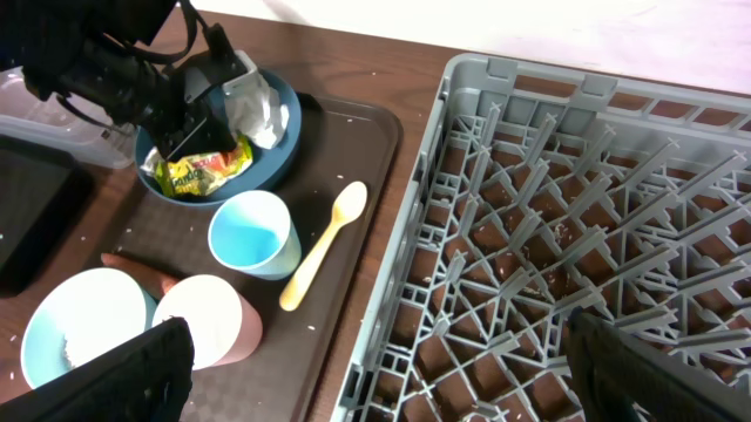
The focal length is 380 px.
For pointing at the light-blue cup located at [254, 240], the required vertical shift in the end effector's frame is down.
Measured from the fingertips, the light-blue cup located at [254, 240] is 32.1 cm away.
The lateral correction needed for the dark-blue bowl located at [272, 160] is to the left.
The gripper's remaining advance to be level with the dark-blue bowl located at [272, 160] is 37.0 cm.
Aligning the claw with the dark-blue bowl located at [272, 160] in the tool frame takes 12.2 cm to the left and 6.6 cm down.
